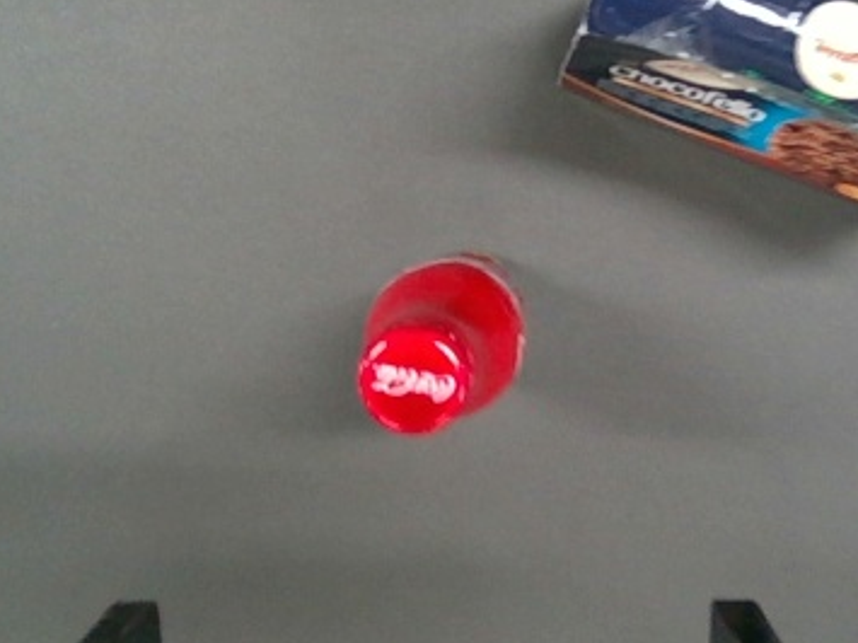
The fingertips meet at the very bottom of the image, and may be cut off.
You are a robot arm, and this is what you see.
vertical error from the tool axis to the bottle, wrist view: 0.035 meters up
